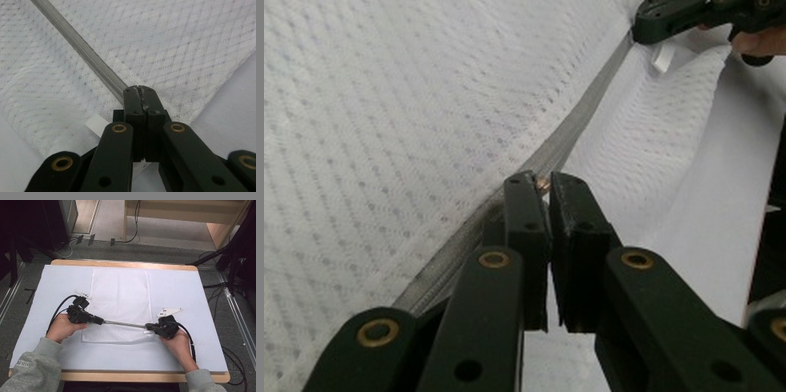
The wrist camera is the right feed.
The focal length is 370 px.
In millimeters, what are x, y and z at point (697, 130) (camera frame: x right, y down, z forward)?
(98, -37, 212)

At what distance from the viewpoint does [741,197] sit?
10.52 inches

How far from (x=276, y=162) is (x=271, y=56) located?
3.8cm

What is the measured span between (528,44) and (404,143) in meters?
0.091

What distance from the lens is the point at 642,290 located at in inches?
2.54

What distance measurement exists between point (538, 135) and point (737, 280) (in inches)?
6.63

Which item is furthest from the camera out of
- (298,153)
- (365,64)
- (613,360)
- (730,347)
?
(365,64)

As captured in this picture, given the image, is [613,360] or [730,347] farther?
[613,360]

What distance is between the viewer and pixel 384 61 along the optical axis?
0.141m

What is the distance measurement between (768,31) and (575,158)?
0.164m

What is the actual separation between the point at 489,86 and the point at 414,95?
3.7 centimetres

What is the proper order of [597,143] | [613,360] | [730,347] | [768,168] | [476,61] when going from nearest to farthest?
[730,347], [613,360], [476,61], [597,143], [768,168]

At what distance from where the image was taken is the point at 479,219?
0.137m

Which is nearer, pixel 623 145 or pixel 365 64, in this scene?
pixel 365 64

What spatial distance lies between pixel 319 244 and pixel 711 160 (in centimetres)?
24.5

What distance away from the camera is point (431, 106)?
0.147m

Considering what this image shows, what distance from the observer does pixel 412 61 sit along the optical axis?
0.148 m

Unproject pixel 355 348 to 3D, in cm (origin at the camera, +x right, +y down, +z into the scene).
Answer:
(-2.5, 2.3, 5.2)

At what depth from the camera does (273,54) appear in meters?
0.120

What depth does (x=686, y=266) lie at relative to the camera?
213mm

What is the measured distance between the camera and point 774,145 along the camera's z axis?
322 millimetres

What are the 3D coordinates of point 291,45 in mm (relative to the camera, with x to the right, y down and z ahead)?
(-82, -53, 124)

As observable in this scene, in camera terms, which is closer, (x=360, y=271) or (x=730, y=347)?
(x=730, y=347)
